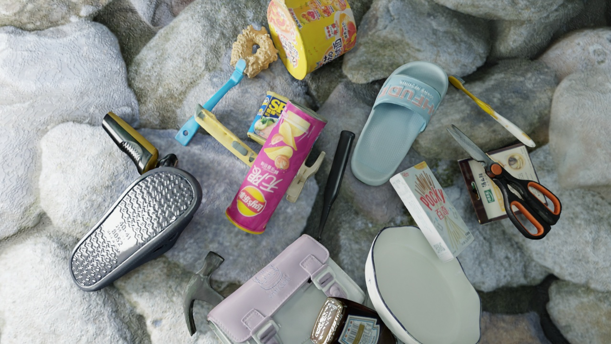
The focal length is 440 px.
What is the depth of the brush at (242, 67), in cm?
77.2
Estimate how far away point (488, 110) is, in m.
0.749
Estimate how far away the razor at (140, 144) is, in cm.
74.9
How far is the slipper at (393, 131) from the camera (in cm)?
74.5
